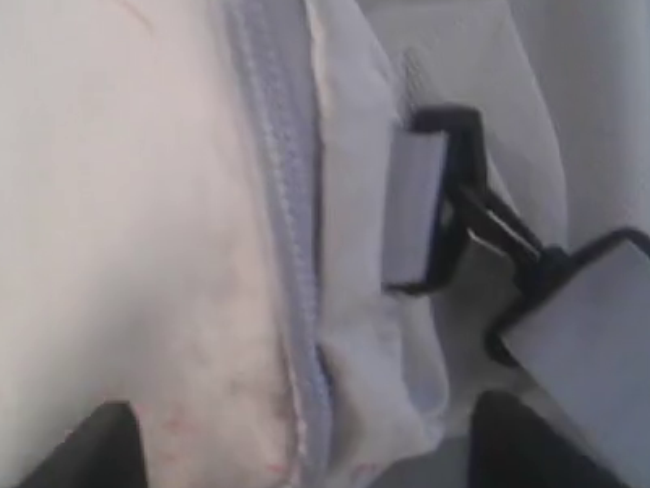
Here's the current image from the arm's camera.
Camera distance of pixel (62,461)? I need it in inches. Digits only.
3.8
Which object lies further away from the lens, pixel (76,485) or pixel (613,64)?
pixel (613,64)
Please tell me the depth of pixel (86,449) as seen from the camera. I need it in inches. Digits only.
3.9
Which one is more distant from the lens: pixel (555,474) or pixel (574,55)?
pixel (574,55)
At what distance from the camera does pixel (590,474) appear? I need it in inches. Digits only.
3.6
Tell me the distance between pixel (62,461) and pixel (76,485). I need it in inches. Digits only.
0.3
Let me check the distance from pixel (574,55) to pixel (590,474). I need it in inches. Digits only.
5.9
